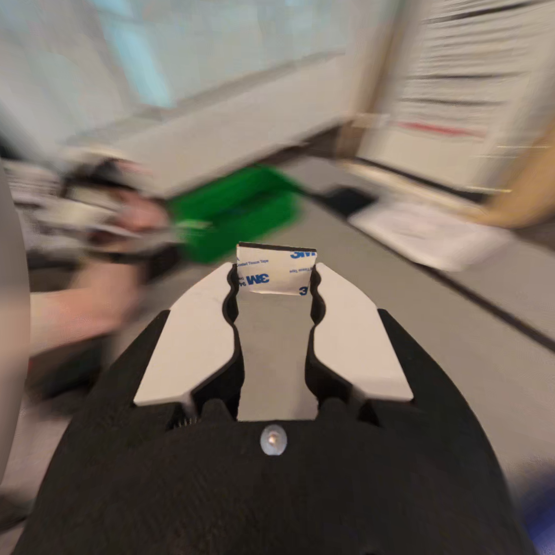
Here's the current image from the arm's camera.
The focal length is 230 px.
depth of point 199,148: 104.1 inches
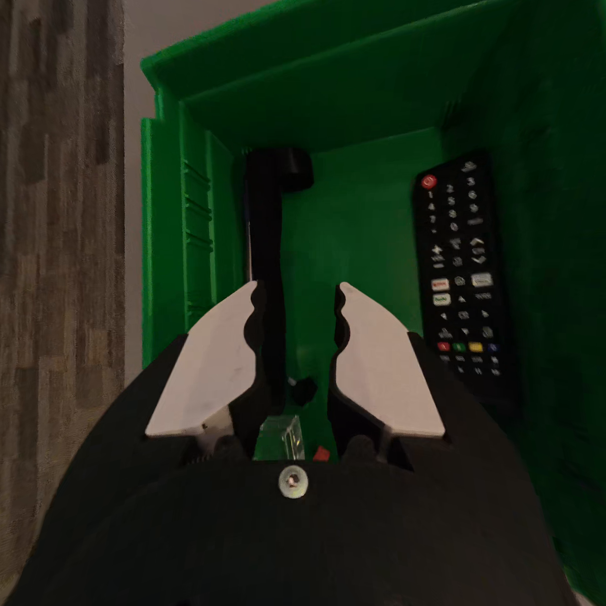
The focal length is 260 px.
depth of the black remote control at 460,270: 6.7 inches
